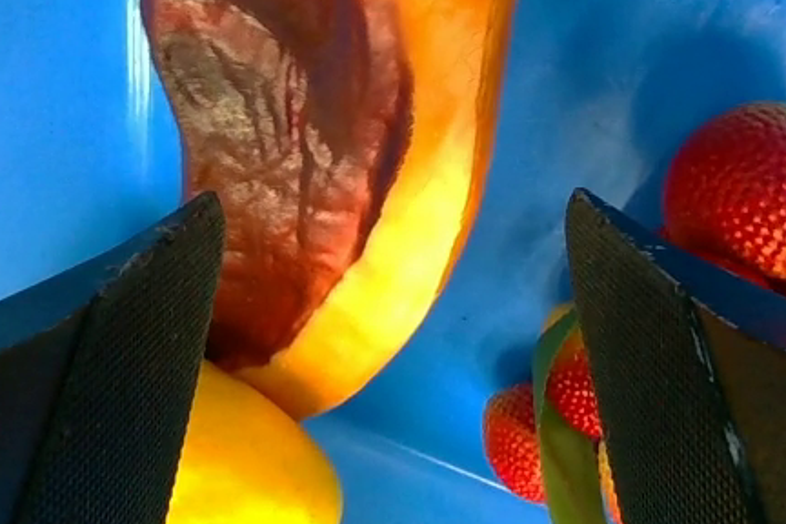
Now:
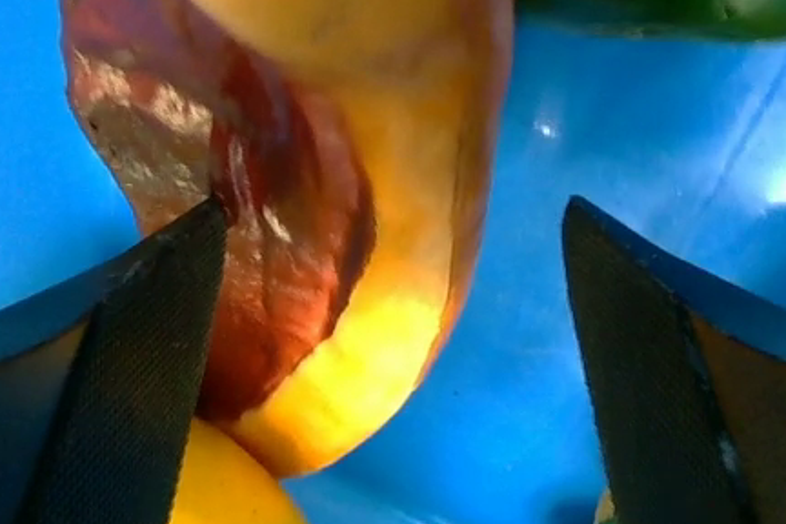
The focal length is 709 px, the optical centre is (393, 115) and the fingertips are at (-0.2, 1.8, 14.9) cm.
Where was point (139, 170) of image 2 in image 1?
[197, 103]
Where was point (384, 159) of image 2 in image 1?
[425, 47]
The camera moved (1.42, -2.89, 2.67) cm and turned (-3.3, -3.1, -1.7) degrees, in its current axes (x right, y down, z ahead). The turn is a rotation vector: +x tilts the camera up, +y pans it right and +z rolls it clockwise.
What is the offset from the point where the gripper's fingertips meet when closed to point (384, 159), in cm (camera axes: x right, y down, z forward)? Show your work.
In image 1: (425, 47)
Lens distortion: small
Corrected for the turn = (425, 47) rotated by (3.3, 3.1, 1.7) degrees = (467, 7)
Shift in y = 7 - 159 = -152 px
Pixels from centre = 7 - 115 = -108 px
Depth = (focal length * move down - pixels from centre * move ahead) / shift = (709 * (-2.89) - (-108) * 2.67) / (-152) = (-2049.01 - (-288.36)) / (-152) = -1760.65 / (-152) = 11.6 cm
Right of the camera = (x - centre x) * depth / focal length = (384 - 393) * 11.6 / 709 = -0.1 cm
Down from the camera = (y - centre y) * depth / focal length = (159 - 115) * 11.6 / 709 = 0.7 cm
From the fingertips = (right, down, depth) - fingertips = (-0.1, 0.7, 11.6) - (-0.2, 1.8, 14.9) = (0.1, -1.1, -3.3) cm
Between the fingers? no
